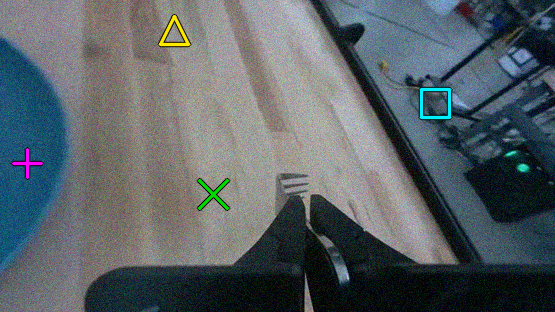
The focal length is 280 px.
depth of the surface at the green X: 9.7 inches
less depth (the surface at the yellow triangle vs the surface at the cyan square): the surface at the yellow triangle
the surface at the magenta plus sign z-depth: 7.1 inches
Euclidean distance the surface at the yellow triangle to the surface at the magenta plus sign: 8.9 inches
